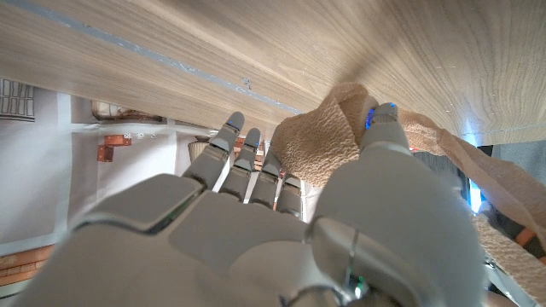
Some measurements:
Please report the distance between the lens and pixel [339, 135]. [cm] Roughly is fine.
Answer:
It's roughly 11 cm from the lens.
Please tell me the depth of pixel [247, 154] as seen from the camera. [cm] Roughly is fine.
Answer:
Approximately 15 cm.
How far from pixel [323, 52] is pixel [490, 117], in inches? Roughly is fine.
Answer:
18 in
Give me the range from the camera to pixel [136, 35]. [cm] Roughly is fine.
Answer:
About 22 cm from the camera.
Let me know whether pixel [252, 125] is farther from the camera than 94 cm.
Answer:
No.
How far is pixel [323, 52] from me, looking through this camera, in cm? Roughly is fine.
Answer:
23 cm.
